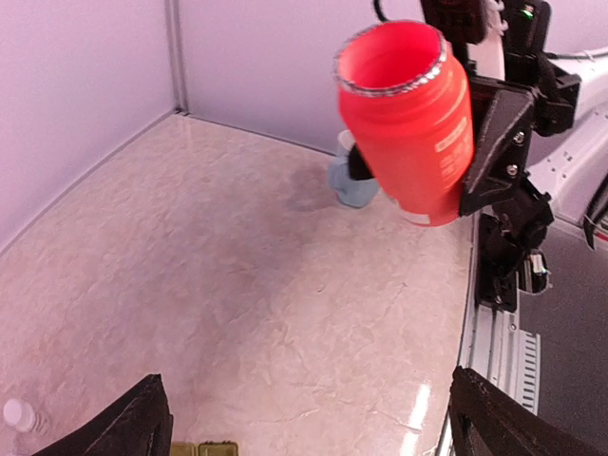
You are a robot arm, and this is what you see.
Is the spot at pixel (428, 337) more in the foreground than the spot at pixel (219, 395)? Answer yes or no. no
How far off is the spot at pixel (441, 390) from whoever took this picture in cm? approximately 34.2 cm
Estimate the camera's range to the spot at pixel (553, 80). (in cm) approximately 20.0 cm
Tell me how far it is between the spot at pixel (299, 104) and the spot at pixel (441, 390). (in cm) approximately 60.3 cm
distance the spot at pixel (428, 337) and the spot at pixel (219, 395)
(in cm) approximately 26.3 cm
